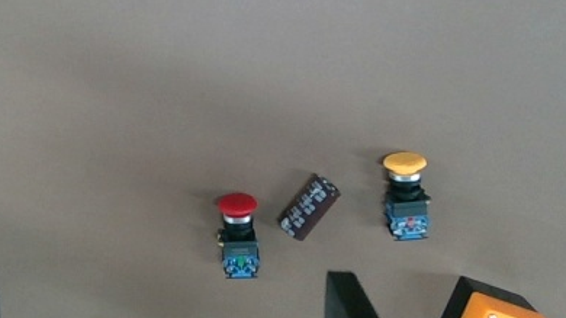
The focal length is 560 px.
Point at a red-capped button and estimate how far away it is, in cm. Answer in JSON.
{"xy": [237, 205], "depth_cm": 54.3}
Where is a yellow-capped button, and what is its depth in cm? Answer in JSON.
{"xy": [405, 161], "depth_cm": 52.8}
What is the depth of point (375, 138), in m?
0.55
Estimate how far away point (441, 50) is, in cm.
53.4
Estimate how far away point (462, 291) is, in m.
0.56
